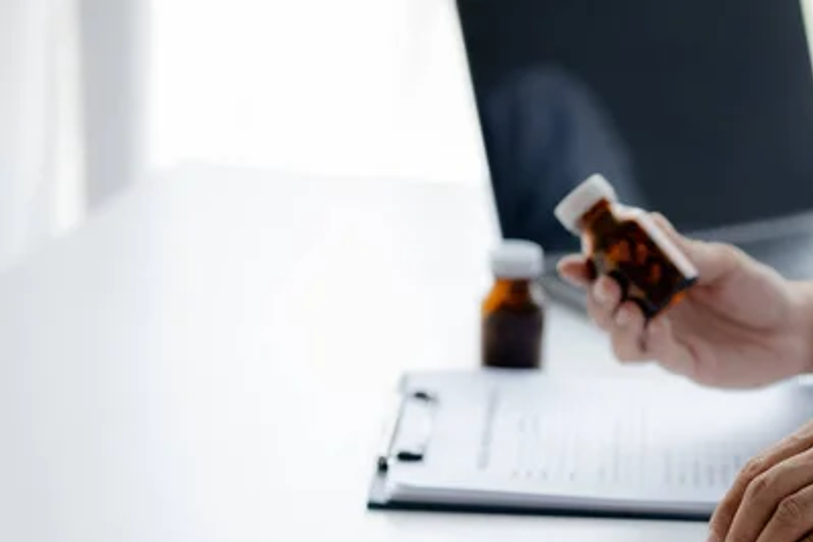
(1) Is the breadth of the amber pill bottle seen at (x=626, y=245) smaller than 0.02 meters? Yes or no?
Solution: no
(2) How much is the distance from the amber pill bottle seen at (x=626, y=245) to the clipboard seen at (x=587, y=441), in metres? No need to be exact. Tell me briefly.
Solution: approx 0.1 meters
